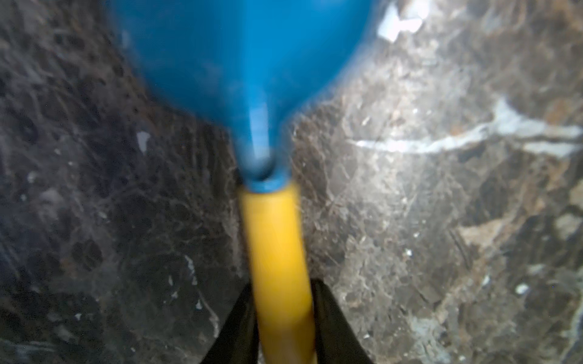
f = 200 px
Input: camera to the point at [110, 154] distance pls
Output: 78 millimetres.
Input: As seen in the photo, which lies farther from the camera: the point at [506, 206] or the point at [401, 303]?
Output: The point at [401, 303].
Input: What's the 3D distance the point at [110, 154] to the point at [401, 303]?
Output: 138 millimetres.
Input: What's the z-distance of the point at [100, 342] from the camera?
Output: 123 millimetres.
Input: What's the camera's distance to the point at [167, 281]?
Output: 101 millimetres.
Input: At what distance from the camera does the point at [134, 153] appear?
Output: 77 millimetres.
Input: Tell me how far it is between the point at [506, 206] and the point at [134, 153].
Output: 140 millimetres.
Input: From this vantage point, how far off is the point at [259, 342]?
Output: 77 millimetres.
